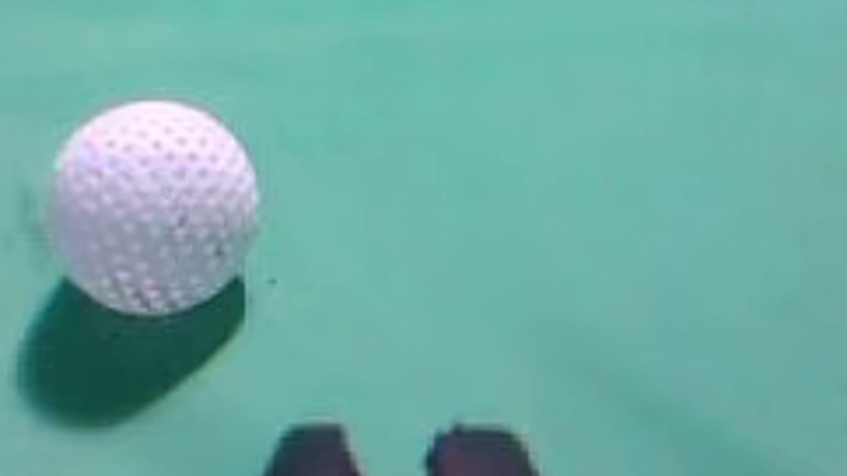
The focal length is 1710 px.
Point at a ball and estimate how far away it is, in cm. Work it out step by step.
Pixel: (152, 211)
Edges: (154, 103), (154, 313)
Size in the image = 313 − 103 = 210 px
Actual size ≈ 3.9 cm
Depth = focal length × actual size ÷ size in the image = 1710 × 3.9 ÷ 210 = 31.8 cm
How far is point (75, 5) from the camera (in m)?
0.417
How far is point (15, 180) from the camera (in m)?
0.366
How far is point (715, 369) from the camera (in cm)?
30.4
